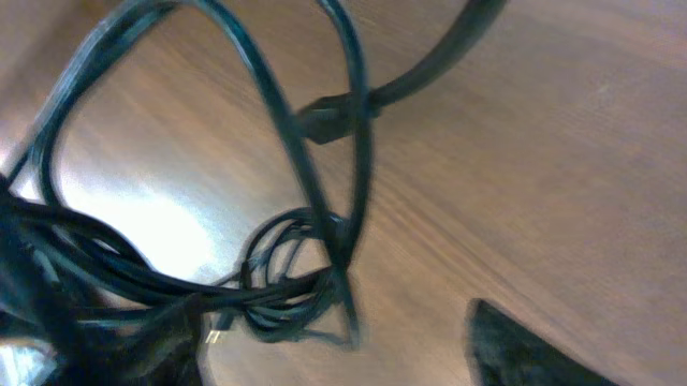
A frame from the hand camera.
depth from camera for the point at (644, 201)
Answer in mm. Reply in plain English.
The z-distance from the camera to the point at (644, 201) is 293 millimetres.
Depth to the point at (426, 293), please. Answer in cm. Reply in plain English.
The range from the camera to the point at (426, 293) is 32.7 centimetres.
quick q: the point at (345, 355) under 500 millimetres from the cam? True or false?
True.
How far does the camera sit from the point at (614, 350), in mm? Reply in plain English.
In camera coordinates, the point at (614, 350) has a depth of 270 millimetres.
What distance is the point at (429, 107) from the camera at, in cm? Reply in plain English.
The point at (429, 107) sits 38.5 centimetres from the camera.
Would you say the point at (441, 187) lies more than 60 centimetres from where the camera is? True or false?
False.
